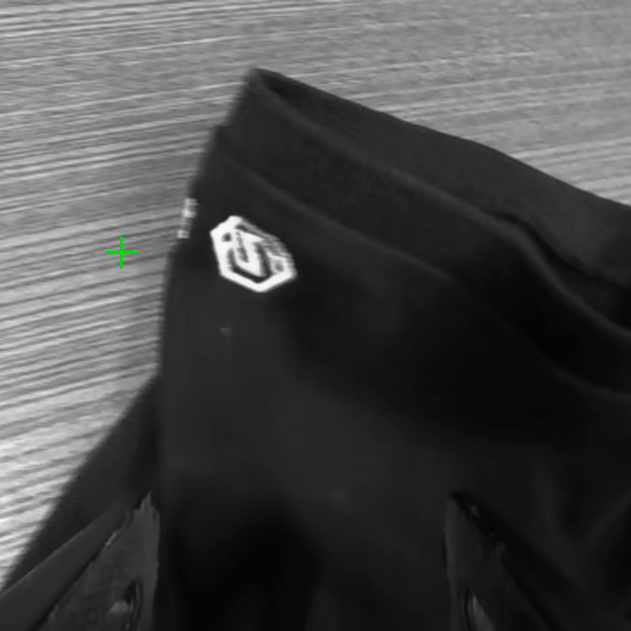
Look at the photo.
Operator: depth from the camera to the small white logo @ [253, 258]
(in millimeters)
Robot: Approx. 139 mm.
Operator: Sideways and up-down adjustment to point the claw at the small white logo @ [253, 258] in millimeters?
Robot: 12 mm to the left; 24 mm up.
